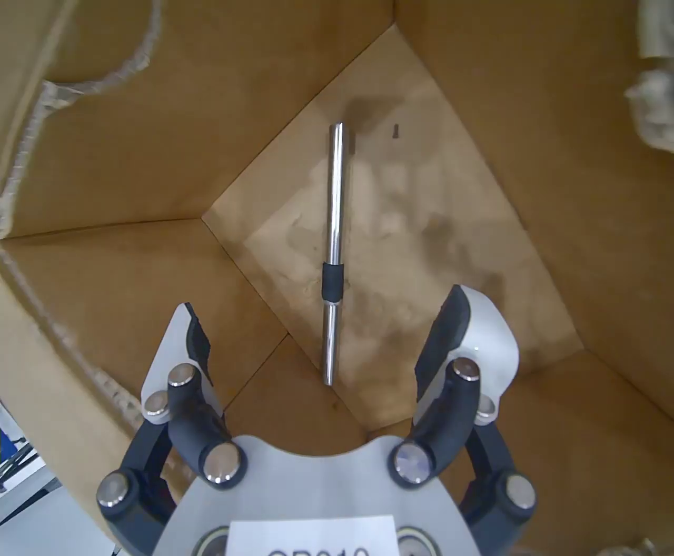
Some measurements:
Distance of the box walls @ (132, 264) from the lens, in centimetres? 17.1 cm.
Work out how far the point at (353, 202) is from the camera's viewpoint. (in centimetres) 20.8 cm.
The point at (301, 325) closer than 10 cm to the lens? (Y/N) N.
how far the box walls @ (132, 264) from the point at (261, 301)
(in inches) 4.4 in.
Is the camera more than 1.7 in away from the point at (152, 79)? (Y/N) Y.
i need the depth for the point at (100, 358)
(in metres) 0.128 m.
